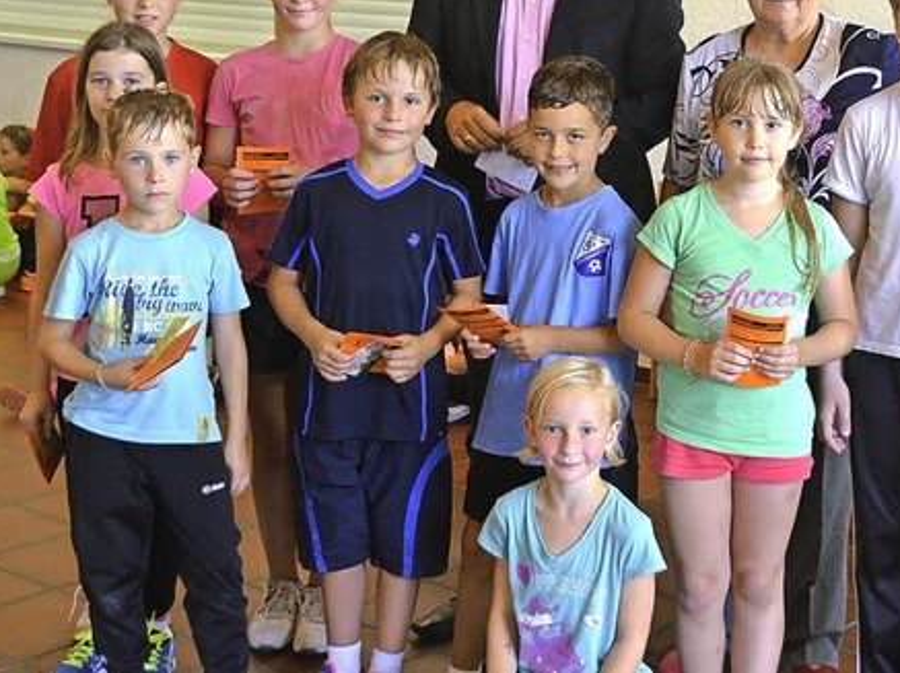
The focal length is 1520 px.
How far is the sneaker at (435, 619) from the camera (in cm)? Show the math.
Edge pixels: (411, 633), (457, 602)
True size across the line of sight ≈ 13.5 cm
Size in pixels = √((457 − 411)² + (633 − 602)²) = 55 px
Depth = focal length × true size ÷ size in pixels = 1520 × 13.5 ÷ 55 = 373.1 cm
